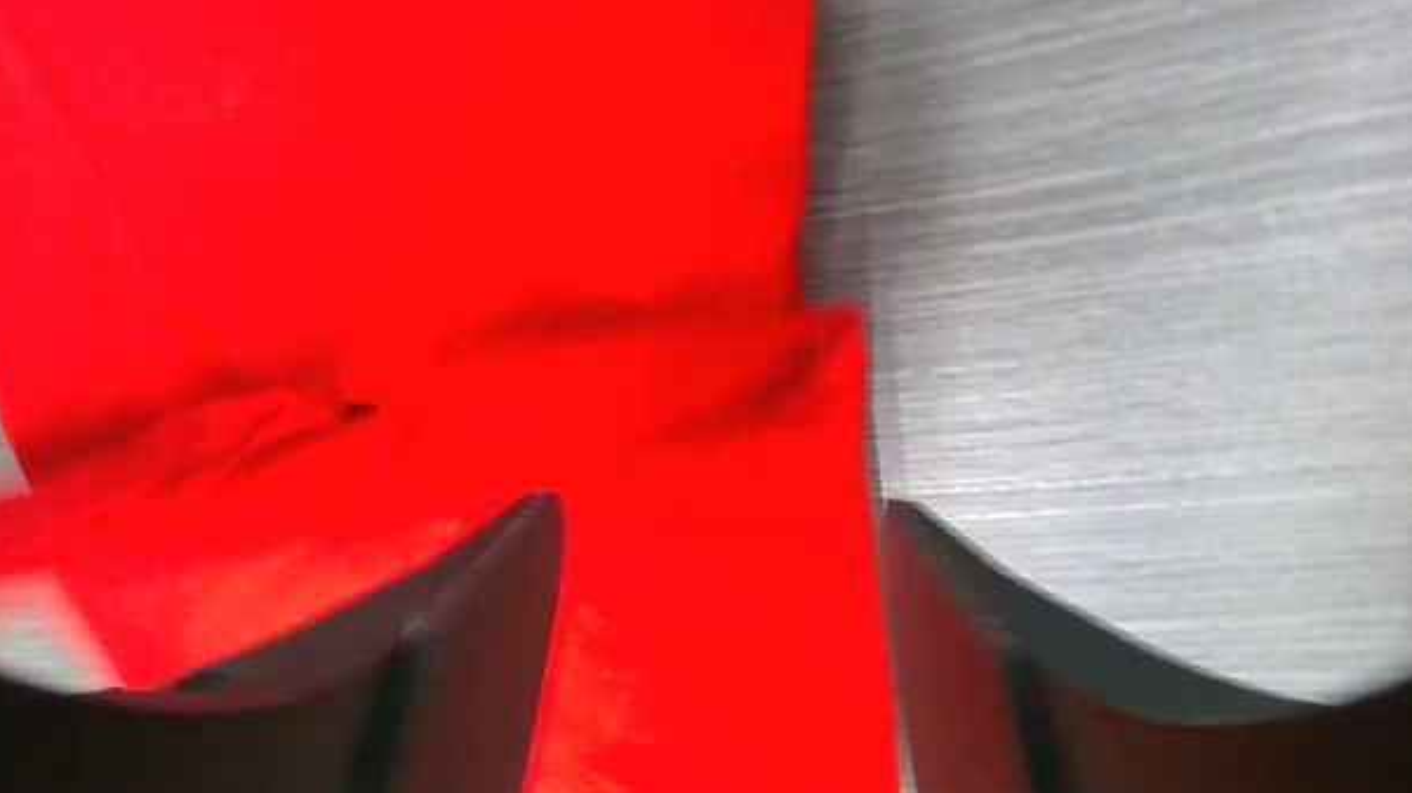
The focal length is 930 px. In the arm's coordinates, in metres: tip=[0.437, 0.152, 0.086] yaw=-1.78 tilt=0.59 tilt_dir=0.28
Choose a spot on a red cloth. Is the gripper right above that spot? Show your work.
Red cloth: at (448, 147)
Going straight down, the gripper lands at: (799, 396)
Offset right in the picture ≈ -0.079 m
Offset up in the picture ≈ 0.051 m
Picture right, in the arm's axes = (cos(yaw), sin(yaw)) = (cos(-1.78), sin(-1.78)) = (-0.208, -0.978)
Picture up, in the arm's axes = (-sin(yaw), cos(yaw)) = (0.978, -0.208)
Move = offset right × picture right + offset up × picture up = -0.079 × (-0.208, -0.978) + 0.051 × (0.978, -0.208) = (0.066, 0.067) m
New position = tip + move = (0.437, 0.152) + (0.066, 0.067) = (0.503, 0.219) m
Length of the move = √(0.066² + 0.067²) = 0.094 m
Lined up (within 0.02 m)? 0.094 ≥ 0.02, so no
